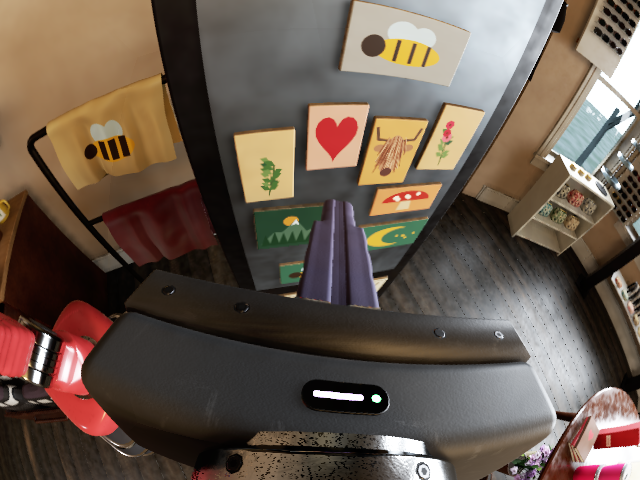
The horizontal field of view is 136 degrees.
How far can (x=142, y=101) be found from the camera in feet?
1.573

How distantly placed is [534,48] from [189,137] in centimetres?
32.8

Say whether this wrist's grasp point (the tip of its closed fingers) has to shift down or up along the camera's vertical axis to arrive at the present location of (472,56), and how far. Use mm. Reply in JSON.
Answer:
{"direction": "up", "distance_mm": 135}

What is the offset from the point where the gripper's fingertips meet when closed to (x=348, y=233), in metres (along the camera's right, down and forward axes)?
(0.003, 0.015, -0.057)

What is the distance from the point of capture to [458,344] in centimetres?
6.9

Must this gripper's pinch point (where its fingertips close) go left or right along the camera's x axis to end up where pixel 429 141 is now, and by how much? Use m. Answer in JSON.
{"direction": "right", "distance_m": 0.096}

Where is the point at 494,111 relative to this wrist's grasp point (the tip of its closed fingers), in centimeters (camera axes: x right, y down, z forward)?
(17.2, -11.7, 1.4)

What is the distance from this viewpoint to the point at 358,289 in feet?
0.345

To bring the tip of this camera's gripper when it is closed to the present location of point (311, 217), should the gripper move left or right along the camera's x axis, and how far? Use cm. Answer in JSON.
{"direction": "left", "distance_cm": 2.2}

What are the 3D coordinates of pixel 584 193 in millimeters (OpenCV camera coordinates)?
(2282, -401, 1509)

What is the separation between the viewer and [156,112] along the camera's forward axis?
0.518 meters

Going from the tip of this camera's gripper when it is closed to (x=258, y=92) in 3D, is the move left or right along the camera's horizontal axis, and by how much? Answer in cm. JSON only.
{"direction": "left", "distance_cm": 5.7}

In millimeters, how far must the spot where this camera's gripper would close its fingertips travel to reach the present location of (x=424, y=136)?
128

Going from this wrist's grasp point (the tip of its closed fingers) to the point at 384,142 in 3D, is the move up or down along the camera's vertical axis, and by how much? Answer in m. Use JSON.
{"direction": "up", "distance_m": 0.071}

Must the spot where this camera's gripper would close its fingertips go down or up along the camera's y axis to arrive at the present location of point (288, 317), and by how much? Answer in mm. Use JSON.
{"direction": "down", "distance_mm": 40}

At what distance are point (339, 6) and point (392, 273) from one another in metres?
0.497

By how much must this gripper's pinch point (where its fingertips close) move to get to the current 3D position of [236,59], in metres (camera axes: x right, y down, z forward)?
(-0.068, -0.101, -0.060)

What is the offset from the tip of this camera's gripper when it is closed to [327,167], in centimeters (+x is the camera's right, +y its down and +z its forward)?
(-0.5, -4.9, 4.2)

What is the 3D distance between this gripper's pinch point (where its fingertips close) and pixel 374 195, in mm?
115
